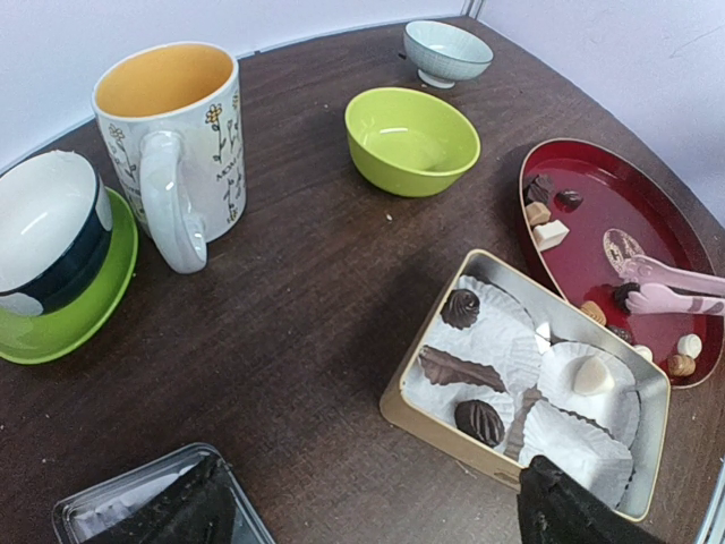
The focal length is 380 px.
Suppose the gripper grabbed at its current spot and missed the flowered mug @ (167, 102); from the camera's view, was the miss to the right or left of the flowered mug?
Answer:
right
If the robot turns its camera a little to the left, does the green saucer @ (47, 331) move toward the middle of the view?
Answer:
yes
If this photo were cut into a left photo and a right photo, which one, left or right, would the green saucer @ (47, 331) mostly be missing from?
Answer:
right
